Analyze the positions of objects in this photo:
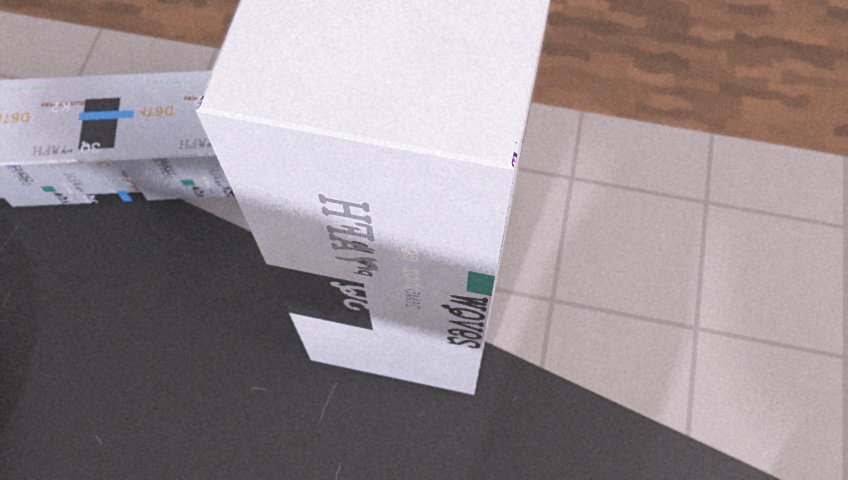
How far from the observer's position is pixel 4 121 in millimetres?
325

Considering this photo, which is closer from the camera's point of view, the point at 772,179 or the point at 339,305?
the point at 339,305

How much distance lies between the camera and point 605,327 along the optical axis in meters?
0.323

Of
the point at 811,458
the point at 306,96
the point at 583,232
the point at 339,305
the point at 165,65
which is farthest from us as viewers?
the point at 165,65

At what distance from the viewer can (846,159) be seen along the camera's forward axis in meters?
0.354

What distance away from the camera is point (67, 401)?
12.31 inches

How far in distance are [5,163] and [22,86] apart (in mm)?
35

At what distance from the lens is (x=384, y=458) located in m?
0.302

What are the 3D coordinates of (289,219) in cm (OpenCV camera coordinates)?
(-3.3, -0.5, 20.1)

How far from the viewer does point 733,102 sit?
1.439 m

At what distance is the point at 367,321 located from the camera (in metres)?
0.260

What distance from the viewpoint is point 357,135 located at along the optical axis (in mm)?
160

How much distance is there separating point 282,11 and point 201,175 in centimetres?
17.1

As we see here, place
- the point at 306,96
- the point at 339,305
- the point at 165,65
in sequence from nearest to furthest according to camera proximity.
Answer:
the point at 306,96
the point at 339,305
the point at 165,65

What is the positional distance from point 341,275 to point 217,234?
0.130 metres

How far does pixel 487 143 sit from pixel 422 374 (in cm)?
15.8

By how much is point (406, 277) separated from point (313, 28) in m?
0.074

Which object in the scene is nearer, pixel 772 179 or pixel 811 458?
pixel 811 458

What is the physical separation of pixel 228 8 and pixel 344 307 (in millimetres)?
1405

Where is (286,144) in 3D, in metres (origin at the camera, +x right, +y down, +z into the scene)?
(-0.028, -0.019, 0.168)

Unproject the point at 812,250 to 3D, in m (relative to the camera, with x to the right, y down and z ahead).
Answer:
(0.158, 0.004, 0.336)

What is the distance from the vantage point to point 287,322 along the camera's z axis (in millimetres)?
325

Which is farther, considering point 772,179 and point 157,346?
point 772,179
